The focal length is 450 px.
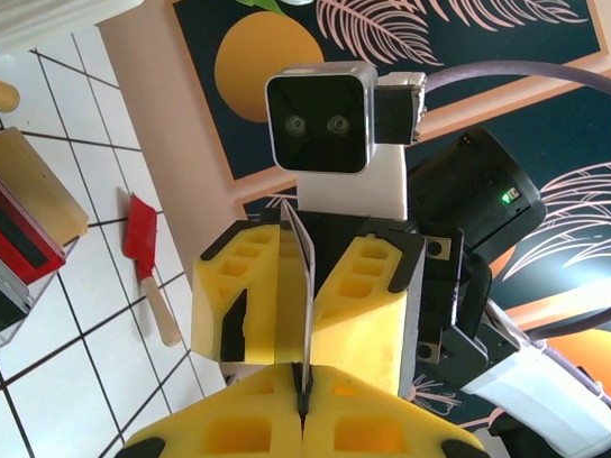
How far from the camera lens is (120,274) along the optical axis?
1.665 ft

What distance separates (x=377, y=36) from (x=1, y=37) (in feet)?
1.707

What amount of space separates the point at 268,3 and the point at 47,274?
30.5 cm

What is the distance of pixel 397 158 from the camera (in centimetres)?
18.6

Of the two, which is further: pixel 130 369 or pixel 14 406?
pixel 130 369

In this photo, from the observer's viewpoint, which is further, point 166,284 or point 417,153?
point 417,153

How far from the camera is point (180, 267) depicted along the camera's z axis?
684 millimetres

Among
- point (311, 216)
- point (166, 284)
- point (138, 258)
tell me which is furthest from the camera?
point (166, 284)

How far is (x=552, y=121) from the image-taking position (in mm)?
707

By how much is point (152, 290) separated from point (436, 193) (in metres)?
0.396

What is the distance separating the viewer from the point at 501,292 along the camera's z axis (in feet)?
2.428

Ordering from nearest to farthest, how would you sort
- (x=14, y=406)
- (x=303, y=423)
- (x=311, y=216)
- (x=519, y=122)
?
1. (x=303, y=423)
2. (x=311, y=216)
3. (x=14, y=406)
4. (x=519, y=122)

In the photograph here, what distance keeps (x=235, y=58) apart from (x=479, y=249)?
0.583 metres

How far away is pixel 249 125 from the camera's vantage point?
28.82 inches

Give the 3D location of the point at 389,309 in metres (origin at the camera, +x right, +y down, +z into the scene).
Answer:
(0.024, 0.023, 0.129)

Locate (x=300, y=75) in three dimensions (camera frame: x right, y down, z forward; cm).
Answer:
(-0.2, -6.1, 17.5)

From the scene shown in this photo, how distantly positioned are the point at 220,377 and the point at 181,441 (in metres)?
0.684

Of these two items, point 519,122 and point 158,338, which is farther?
point 519,122

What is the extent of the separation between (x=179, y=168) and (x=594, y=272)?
0.705 meters

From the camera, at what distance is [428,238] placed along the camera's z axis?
0.197 m

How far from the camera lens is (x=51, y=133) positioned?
1.511 ft

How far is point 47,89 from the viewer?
0.480m

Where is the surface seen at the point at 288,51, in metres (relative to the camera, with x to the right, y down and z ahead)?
(-0.028, -0.289, 0.719)
